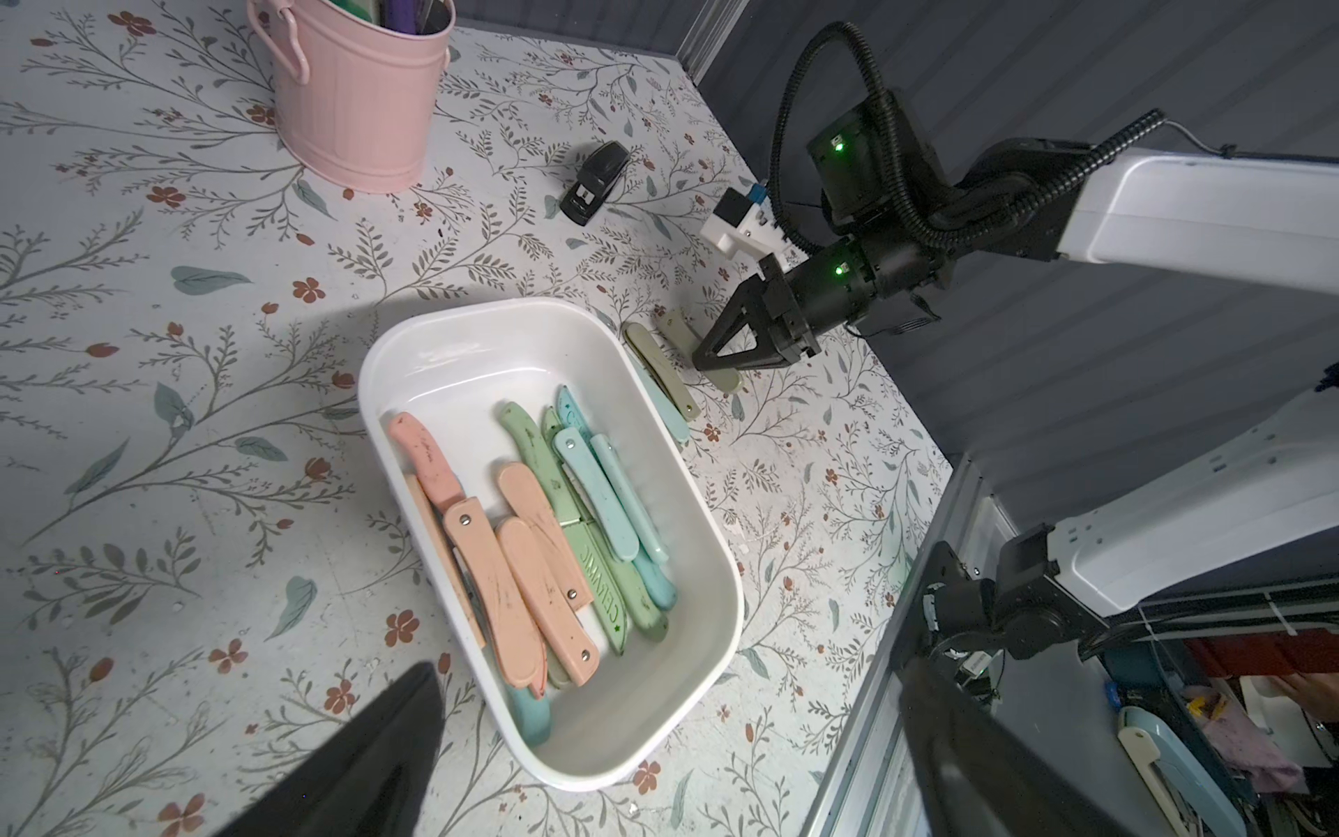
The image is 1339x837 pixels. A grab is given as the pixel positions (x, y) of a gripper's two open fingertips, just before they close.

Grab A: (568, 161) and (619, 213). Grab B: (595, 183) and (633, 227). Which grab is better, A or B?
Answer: A

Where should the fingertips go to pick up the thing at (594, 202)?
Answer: [[574, 167], [616, 204]]

